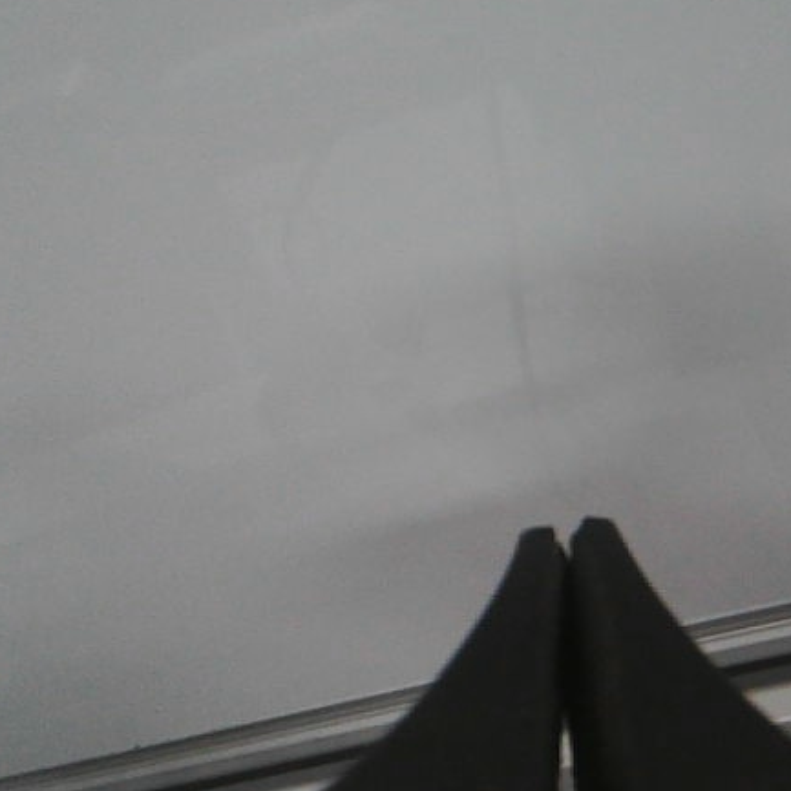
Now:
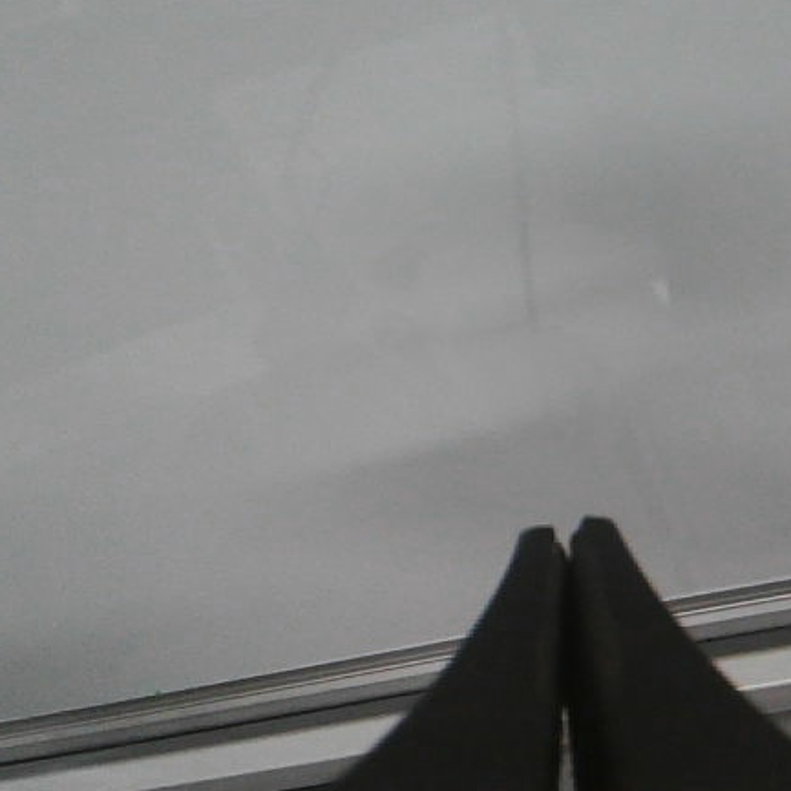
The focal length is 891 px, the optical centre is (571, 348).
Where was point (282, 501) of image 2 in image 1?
[265, 527]
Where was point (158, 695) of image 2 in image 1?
[137, 747]
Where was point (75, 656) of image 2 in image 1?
[52, 705]
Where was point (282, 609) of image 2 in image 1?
[266, 648]
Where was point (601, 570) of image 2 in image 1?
on the gripper
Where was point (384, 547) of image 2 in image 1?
[371, 576]
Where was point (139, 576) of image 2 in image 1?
[118, 613]
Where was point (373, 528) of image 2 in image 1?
[360, 556]
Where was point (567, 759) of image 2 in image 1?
on the gripper
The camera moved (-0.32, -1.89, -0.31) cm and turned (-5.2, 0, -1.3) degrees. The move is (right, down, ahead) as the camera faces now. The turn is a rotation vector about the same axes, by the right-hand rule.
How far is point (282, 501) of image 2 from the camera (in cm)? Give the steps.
Match in image 1: (265, 527)
Lens distortion: small
Corrected for the turn = (265, 527) rotated by (5.2, 0, 1.3) degrees = (266, 437)
Disparity in y = 437 - 501 = -64 px
Pixels from centre = 437 - 348 = 89 px
Depth = (focal length * move down - pixels from centre * move ahead) / disparity = (891 * (-1.89) - 89 * (-0.31)) / (-64) = (-1683.99 - (-27.59)) / (-64) = -1656.4 / (-64) = 25.9 cm
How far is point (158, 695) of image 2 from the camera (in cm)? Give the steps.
Match in image 1: (137, 747)
Lens distortion: small
Corrected for the turn = (137, 747) rotated by (5.2, 0, 1.3) degrees = (144, 644)
Disparity in y = 644 - 695 = -51 px
Pixels from centre = 644 - 348 = 296 px
Depth = (focal length * move down - pixels from centre * move ahead) / disparity = (891 * (-1.89) - 296 * (-0.31)) / (-51) = (-1683.99 - (-91.76)) / (-51) = -1592.23 / (-51) = 31.2 cm
